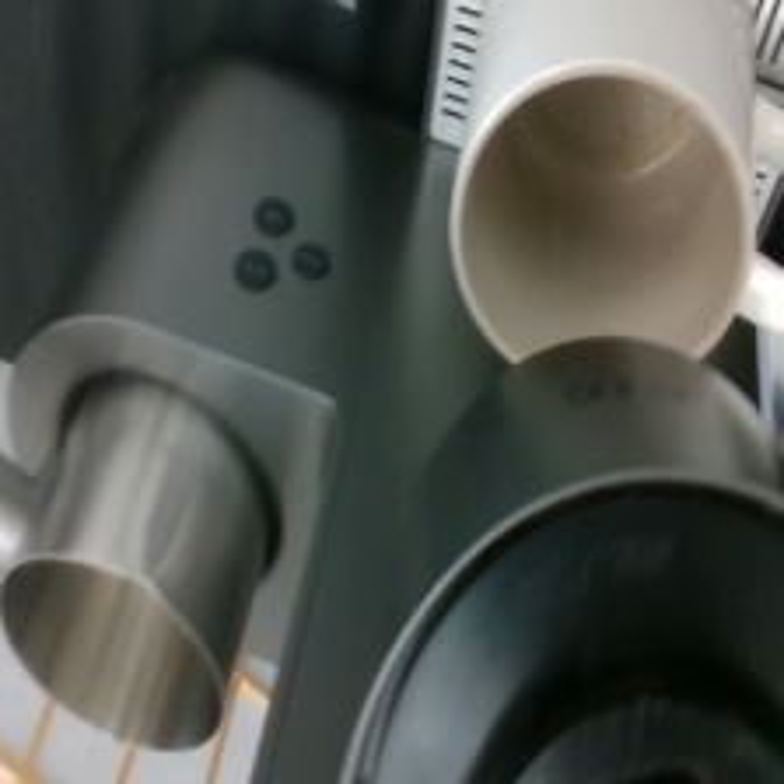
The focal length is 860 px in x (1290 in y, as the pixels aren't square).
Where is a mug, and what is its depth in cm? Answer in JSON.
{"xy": [603, 187], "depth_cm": 35.5}
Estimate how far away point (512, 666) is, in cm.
14.2
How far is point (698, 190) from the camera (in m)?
0.32
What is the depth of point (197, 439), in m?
0.33
